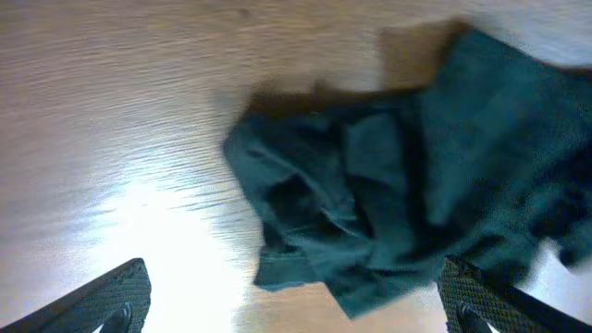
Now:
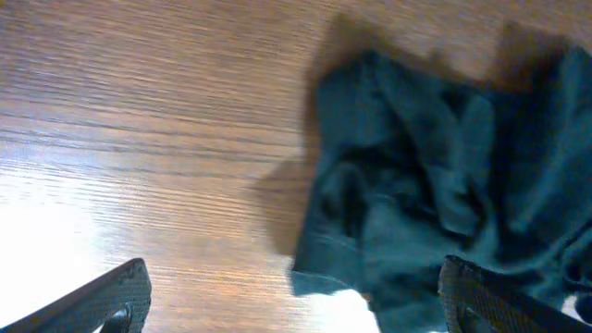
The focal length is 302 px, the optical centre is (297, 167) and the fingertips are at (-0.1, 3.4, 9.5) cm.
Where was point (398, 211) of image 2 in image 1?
[318, 231]
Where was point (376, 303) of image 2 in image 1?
[332, 291]
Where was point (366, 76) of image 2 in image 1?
[240, 144]
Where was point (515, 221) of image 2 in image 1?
[433, 215]
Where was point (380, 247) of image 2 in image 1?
[318, 255]
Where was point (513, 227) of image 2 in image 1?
[432, 220]
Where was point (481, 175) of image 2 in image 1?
[396, 180]
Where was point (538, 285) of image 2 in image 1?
[504, 245]
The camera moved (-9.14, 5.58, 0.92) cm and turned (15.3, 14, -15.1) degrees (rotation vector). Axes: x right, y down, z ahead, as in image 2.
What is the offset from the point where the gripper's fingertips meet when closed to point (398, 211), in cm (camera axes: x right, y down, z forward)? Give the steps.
Same point in image 1: (318, 231)
Lens distortion: small
With the camera's turn undone = (318, 231) rotated by (-15.3, -14, 15.1) degrees = (211, 318)
Disparity in x = 211 - 398 = -187 px
Pixels from centre = 211 - 297 = -86 px
Depth = (focal length * move right - pixels from centre * move ahead) / disparity = (302 * (-9.14) - (-86) * 0.92) / (-187) = (-2760.28 - (-79.12)) / (-187) = -2681.16 / (-187) = 14.3 cm
Right of the camera = (x - centre x) * depth / focal length = (398 - 297) * 14.3 / 302 = 4.8 cm
Down from the camera = (y - centre y) * depth / focal length = (211 - 167) * 14.3 / 302 = 2.1 cm
From the fingertips = (right, down, depth) - fingertips = (4.8, 2.1, 14.3) - (-0.1, 3.4, 9.5) = (4.9, -1.3, 4.8) cm
Between the fingers? no
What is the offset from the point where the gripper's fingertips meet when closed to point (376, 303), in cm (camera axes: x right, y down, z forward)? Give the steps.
Same point in image 1: (332, 291)
Lens distortion: small
With the camera's turn undone = (332, 291) rotated by (-15.3, -14, 15.1) degrees = (206, 398)
Disparity in x = 206 - 376 = -170 px
Pixels from centre = 206 - 297 = -91 px
Depth = (focal length * move right - pixels from centre * move ahead) / disparity = (302 * (-9.14) - (-91) * 0.92) / (-170) = (-2760.28 - (-83.72)) / (-170) = -2676.56 / (-170) = 15.7 cm
Right of the camera = (x - centre x) * depth / focal length = (376 - 297) * 15.7 / 302 = 4.1 cm
Down from the camera = (y - centre y) * depth / focal length = (303 - 167) * 15.7 / 302 = 7.1 cm
From the fingertips = (right, down, depth) - fingertips = (4.1, 7.1, 15.7) - (-0.1, 3.4, 9.5) = (4.2, 3.7, 6.2) cm
Between the fingers? no
